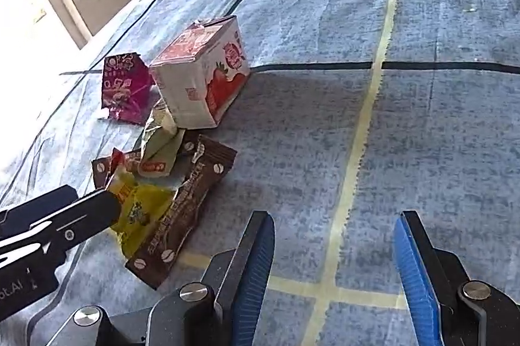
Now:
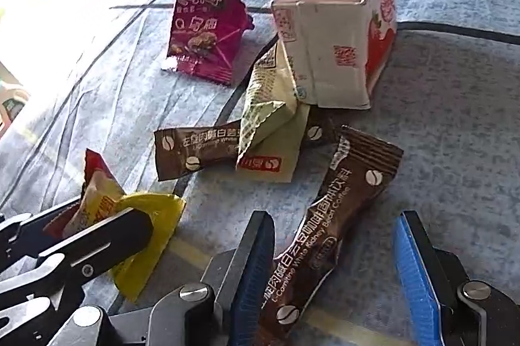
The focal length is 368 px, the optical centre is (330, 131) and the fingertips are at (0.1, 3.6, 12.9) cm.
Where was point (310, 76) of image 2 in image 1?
[178, 110]
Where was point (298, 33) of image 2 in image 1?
[165, 83]
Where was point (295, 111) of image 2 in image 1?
[175, 133]
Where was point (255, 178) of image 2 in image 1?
[149, 176]
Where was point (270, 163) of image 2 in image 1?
[158, 166]
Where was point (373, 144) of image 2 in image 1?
[218, 147]
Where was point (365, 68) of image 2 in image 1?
[206, 100]
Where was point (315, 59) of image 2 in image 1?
[178, 98]
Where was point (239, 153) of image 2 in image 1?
[140, 163]
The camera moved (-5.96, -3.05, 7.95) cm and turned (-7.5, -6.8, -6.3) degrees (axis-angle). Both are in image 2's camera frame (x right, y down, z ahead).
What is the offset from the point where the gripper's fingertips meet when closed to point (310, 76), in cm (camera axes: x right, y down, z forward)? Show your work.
Match in image 1: (178, 110)
Lens distortion: too large to triangulate
Estimated depth ≈ 15.1 cm
Right of the camera = (x − centre x) × depth / focal length = (310 − 330) × 15.1 / 368 = -0.8 cm
Down from the camera = (y − centre y) × depth / focal length = (76 − 131) × 15.1 / 368 = -2.3 cm
From the fingertips = (right, down, depth) − fingertips = (-0.8, -2.3, 15.1) − (0.1, 3.6, 12.9) = (-0.9, -5.9, 2.2) cm
Between the fingers? no
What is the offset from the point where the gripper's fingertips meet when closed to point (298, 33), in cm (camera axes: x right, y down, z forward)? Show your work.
Match in image 1: (165, 83)
Lens distortion: too large to triangulate
Estimated depth ≈ 13.8 cm
Right of the camera = (x − centre x) × depth / focal length = (298 − 330) × 13.8 / 368 = -1.2 cm
Down from the camera = (y − centre y) × depth / focal length = (33 − 131) × 13.8 / 368 = -3.7 cm
From the fingertips = (right, down, depth) − fingertips = (-1.2, -3.7, 13.8) − (0.1, 3.6, 12.9) = (-1.3, -7.3, 0.9) cm
Between the fingers? no
